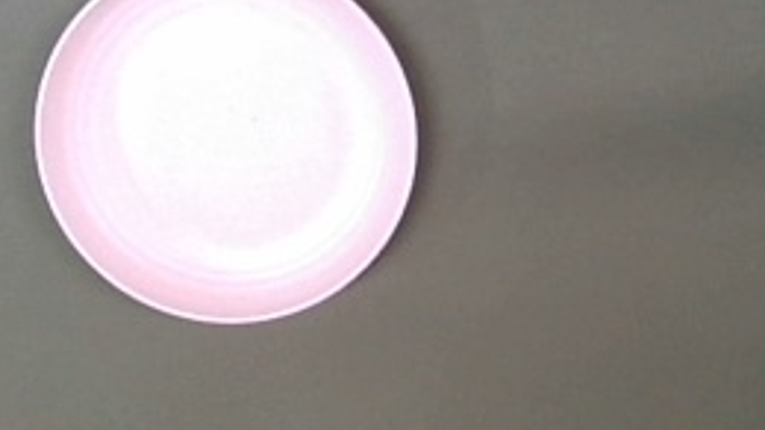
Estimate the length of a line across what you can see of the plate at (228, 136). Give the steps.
Real size ≈ 19.8 cm
Opposite edges: (36, 136), (416, 136)
Size in pixels = 416 - 36 = 380 px
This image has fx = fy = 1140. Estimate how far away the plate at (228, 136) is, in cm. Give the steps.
Distance from the camera = focal length * real size / size in pixels = 1140 * 19.8 / 380 = 59.4 cm
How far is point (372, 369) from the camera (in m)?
0.636
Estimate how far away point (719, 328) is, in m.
0.629
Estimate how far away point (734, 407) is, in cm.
63.8
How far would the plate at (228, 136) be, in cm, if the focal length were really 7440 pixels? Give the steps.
Distance from the camera = focal length * real size / size in pixels = 7440 * 19.8 / 380 = 387.7 cm
